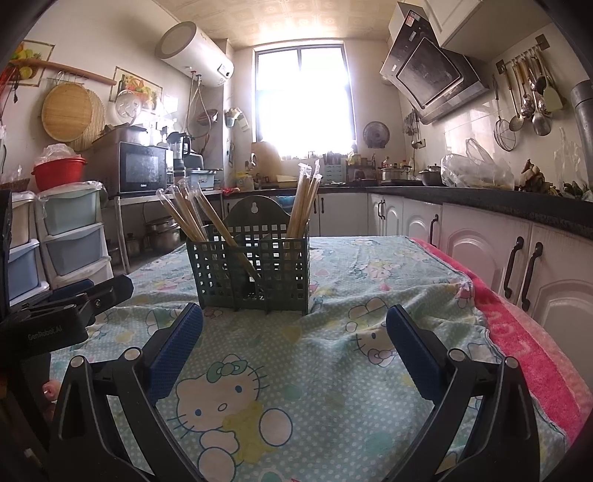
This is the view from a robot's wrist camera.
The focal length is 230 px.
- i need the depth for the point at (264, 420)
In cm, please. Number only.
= 13.9
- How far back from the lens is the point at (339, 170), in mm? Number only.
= 2283
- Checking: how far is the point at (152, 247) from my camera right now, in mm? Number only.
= 1212
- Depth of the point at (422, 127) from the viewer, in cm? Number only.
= 161.9
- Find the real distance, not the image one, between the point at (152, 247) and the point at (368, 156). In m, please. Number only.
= 2.153
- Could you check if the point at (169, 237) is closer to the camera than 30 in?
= no
